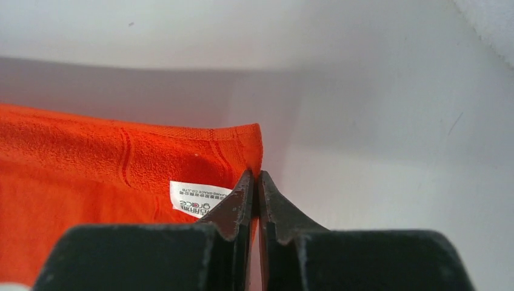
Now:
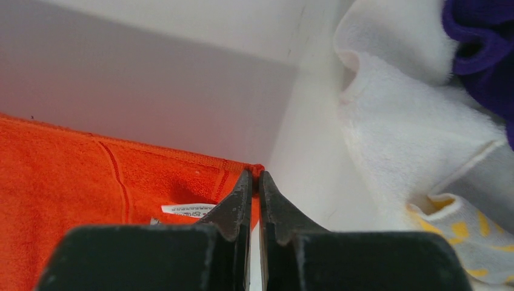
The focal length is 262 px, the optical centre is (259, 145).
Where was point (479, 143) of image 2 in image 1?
out of view
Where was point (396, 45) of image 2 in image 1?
out of view
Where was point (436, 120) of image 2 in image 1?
out of view
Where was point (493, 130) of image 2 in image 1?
out of view
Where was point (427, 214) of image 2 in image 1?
out of view
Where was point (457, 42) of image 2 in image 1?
out of view
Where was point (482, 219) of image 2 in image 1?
out of view
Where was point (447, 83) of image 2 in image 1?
out of view
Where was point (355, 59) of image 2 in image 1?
out of view
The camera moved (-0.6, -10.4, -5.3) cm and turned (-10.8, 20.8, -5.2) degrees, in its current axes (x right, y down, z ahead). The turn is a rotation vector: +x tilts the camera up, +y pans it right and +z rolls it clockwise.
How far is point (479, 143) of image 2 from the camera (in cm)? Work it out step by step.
Same point in image 1: out of view, so can't triangulate
Estimated depth ~ 20.8 cm
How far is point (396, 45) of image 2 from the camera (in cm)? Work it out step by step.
Same point in image 1: out of view, so can't triangulate
Estimated depth ~ 17.2 cm
